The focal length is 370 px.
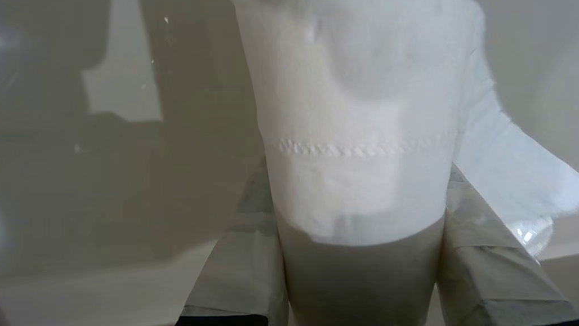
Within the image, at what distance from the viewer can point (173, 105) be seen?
325 mm

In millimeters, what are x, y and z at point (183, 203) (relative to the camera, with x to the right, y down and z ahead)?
(-106, 41, 374)

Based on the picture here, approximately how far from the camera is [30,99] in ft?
0.99

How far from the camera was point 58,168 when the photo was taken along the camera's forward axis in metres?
0.34

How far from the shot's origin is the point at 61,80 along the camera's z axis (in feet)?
0.98

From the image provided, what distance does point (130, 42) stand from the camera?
0.965 feet

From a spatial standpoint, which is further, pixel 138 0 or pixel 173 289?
pixel 173 289

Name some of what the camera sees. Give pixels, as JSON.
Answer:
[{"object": "white toilet paper roll", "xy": [351, 106]}]

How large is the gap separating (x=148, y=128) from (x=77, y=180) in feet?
0.27

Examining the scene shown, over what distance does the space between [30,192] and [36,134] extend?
56 mm

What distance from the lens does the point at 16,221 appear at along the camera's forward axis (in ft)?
1.13

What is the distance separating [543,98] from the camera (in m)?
0.40

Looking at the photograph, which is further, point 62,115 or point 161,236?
point 161,236

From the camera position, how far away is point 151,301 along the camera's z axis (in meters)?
0.41

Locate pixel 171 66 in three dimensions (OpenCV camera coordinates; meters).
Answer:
(-0.096, -0.079, 0.309)

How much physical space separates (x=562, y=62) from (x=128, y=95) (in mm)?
444

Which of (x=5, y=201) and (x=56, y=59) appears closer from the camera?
(x=56, y=59)

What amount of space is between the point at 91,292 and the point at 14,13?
26.8 centimetres
